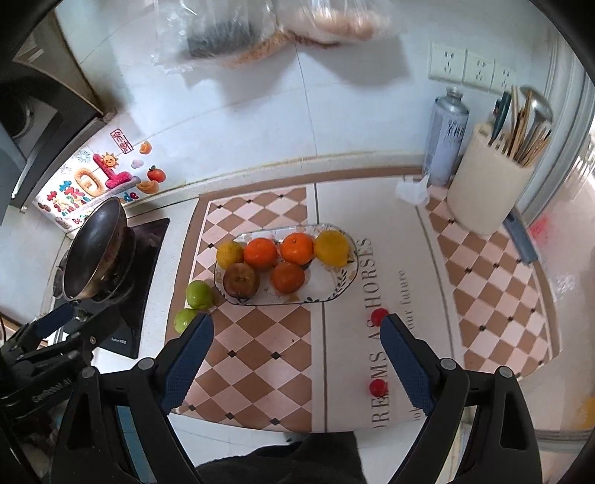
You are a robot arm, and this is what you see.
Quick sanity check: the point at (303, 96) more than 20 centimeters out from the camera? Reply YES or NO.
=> YES
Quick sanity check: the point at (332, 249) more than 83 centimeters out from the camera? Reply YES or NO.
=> NO
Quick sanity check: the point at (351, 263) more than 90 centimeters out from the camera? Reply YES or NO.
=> NO
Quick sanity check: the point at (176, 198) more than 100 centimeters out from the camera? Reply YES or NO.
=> NO
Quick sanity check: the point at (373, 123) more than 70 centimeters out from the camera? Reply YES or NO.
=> NO
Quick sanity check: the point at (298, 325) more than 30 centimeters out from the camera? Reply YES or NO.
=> YES
